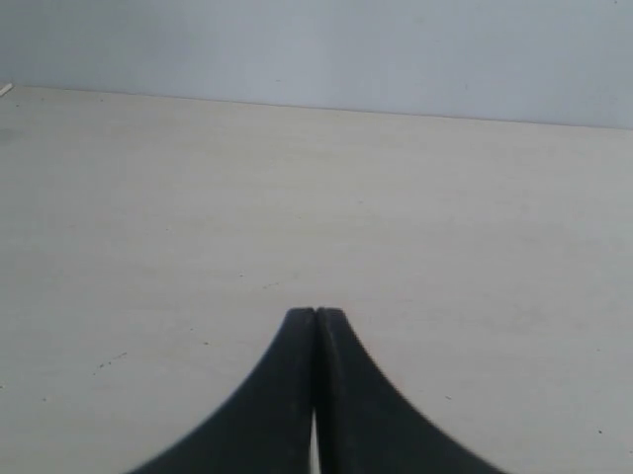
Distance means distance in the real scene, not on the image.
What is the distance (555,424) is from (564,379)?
3.8 centimetres

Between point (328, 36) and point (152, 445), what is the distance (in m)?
0.499

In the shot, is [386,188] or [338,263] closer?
[338,263]

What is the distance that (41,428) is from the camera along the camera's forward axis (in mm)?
276

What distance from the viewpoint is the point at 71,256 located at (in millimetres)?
391

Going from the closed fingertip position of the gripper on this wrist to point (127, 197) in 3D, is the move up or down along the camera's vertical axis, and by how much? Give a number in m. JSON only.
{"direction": "up", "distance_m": 0.049}

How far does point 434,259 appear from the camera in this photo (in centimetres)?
42.0

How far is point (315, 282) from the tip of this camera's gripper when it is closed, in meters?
0.267

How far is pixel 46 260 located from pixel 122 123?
0.246 meters

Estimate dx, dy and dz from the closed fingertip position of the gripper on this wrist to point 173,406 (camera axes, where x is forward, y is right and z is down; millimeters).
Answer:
(172, -86, 82)

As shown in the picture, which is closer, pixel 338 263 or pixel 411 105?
pixel 338 263

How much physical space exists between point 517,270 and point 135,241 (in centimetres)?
32.5

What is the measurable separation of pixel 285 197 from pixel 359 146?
14.4 cm

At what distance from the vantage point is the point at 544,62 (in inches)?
24.95

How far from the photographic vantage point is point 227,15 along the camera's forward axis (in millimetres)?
594

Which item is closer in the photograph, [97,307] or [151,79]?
[97,307]

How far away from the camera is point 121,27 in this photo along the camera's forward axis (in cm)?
60.4

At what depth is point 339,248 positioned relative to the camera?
1.384 ft

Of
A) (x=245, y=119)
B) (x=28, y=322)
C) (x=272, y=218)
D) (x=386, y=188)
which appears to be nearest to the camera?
(x=28, y=322)

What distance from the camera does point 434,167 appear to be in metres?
0.553

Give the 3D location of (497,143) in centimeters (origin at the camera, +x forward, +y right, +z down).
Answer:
(61.4, 22.9, -8.9)

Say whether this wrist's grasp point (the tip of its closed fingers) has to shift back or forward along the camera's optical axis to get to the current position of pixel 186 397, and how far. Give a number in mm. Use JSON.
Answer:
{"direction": "forward", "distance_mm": 178}

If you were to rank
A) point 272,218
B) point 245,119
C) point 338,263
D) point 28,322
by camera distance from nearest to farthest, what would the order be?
point 28,322 < point 338,263 < point 272,218 < point 245,119

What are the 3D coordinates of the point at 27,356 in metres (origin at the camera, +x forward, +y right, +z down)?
(0.313, -0.183, 0.090)

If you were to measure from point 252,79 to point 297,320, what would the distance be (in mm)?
578

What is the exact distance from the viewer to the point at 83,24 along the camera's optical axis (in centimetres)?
60.2

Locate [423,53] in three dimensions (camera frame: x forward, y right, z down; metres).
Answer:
(0.625, 0.139, -0.206)
